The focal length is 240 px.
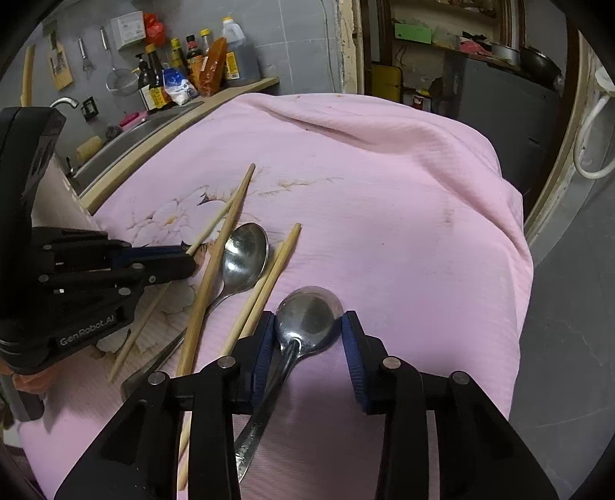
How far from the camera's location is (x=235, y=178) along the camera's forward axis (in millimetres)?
218

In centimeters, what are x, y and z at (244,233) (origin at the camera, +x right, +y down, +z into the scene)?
(-4.0, -1.5, 15.0)

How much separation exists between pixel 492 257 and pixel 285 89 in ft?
2.448

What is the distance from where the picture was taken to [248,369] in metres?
0.075

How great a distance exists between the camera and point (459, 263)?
12.9 centimetres

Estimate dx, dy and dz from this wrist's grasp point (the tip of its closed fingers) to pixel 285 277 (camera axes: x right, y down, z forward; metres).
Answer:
(-0.013, -0.024, 0.017)

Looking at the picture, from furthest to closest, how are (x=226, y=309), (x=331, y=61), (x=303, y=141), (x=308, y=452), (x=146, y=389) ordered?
1. (x=331, y=61)
2. (x=303, y=141)
3. (x=226, y=309)
4. (x=308, y=452)
5. (x=146, y=389)

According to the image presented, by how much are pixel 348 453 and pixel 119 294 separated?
136 millimetres

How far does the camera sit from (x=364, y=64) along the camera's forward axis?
508 millimetres

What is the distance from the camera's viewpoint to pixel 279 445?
0.085 metres

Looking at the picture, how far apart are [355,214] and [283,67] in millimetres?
673

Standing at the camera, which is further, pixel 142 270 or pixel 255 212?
pixel 255 212

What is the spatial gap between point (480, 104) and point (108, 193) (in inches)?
46.36

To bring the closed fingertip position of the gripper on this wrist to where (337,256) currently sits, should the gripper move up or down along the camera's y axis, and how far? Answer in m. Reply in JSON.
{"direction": "up", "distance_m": 0.036}

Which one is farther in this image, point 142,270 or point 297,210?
point 297,210

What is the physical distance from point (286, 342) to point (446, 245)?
0.391 feet

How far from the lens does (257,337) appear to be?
0.095m

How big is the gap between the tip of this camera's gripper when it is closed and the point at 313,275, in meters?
0.030

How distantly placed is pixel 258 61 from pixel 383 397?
836mm

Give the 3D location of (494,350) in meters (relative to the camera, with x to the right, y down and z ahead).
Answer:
(0.105, 0.052, 0.092)

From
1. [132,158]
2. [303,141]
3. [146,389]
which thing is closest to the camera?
[146,389]

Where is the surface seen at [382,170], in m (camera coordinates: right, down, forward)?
(0.071, -0.079, 0.200)

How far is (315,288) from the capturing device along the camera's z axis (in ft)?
0.442

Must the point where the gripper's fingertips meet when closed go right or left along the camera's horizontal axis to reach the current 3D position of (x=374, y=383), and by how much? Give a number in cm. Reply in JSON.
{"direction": "right", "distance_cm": 2.2}

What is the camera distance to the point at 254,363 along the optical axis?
0.078 m

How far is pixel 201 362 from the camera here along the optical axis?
11.8 centimetres

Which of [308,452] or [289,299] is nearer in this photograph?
[308,452]
